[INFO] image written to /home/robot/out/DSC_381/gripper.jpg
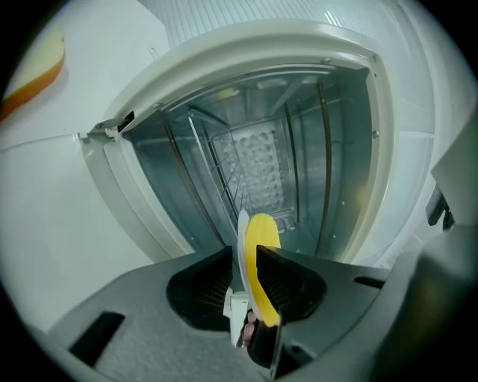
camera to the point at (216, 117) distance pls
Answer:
About 142 millimetres.
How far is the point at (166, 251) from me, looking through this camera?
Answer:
About 120 millimetres.
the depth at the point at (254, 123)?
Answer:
About 262 millimetres.
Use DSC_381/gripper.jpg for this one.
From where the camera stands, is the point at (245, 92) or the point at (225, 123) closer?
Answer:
The point at (245, 92).
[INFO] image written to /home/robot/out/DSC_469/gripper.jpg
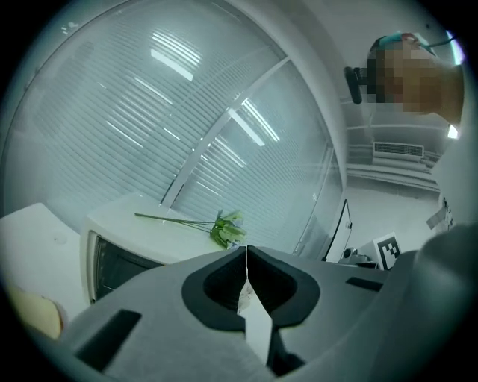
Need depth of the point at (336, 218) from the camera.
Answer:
About 1594 millimetres.
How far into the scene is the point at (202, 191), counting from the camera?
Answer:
About 445 millimetres.
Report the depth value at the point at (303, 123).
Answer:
About 739 millimetres.
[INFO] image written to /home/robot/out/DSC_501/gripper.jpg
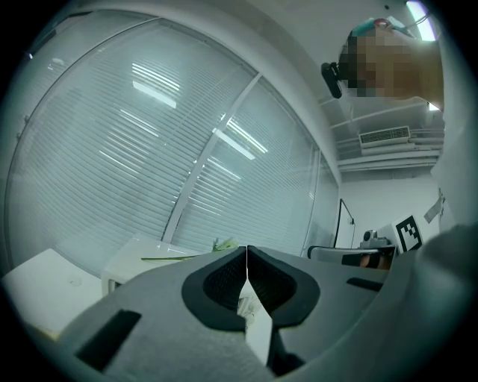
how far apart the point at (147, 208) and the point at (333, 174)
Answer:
About 2125 millimetres.
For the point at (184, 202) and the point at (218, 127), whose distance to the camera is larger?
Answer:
The point at (218, 127).
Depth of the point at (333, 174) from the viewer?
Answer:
About 1455 millimetres.
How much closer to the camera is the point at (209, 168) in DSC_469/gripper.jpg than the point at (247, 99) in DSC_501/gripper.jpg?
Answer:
191 millimetres.
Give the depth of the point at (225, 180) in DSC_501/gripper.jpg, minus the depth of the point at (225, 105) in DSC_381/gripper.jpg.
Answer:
440 millimetres.
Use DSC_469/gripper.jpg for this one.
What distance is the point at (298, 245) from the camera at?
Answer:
About 965 millimetres.
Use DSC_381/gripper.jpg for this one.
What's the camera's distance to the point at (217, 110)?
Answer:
About 115 millimetres.
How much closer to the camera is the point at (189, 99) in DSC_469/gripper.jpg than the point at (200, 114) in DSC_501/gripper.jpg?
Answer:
127 millimetres.
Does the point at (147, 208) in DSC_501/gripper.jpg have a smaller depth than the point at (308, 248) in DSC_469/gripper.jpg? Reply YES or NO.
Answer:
YES.
